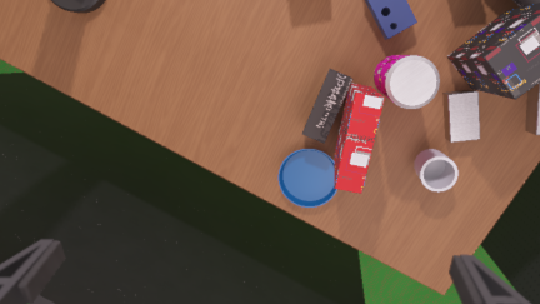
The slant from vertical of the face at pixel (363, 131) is 90°.
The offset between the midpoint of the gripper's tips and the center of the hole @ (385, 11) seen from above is 13.0 centimetres.
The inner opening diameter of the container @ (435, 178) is 3.8 centimetres.
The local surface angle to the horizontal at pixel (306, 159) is 0°.
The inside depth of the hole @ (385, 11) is 2.1 centimetres.
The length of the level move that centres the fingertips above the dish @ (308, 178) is 11.4 centimetres.
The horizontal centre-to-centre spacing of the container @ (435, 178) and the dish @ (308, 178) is 16.5 centimetres.
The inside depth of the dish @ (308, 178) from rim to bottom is 1.2 centimetres.
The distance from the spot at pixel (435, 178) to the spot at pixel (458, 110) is 9.7 centimetres.
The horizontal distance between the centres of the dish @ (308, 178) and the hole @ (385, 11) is 23.4 centimetres.
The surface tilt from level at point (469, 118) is 0°.
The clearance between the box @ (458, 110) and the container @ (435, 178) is 1.7 centimetres.
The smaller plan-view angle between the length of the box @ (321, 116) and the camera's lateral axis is 68°.
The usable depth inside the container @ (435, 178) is 4.3 centimetres.
